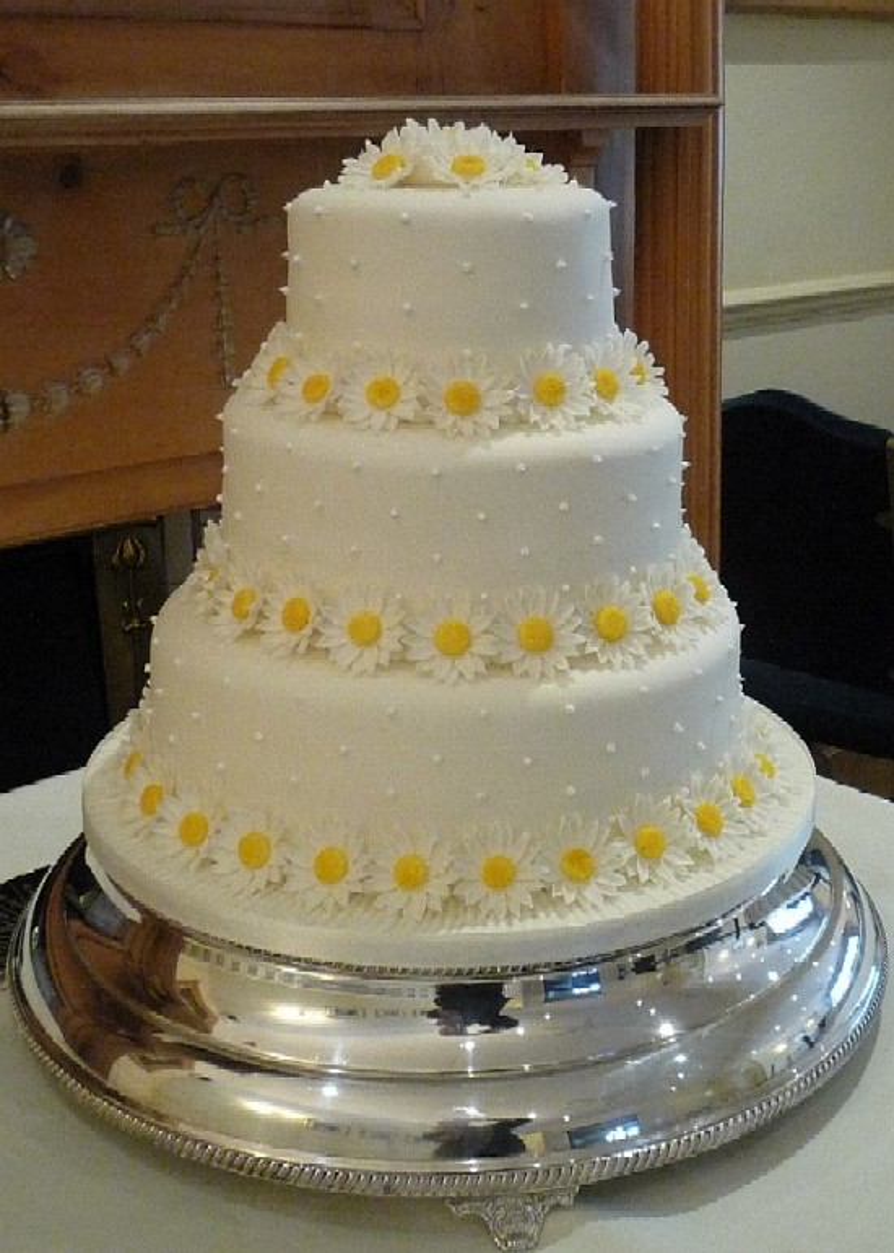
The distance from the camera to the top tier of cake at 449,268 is 44.7 inches.
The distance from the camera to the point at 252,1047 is 43.4 inches.
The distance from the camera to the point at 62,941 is 48.0 inches.
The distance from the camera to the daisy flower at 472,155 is 46.2 inches.
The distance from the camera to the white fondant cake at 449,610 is 44.1 inches.
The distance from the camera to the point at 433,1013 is 42.9 inches.
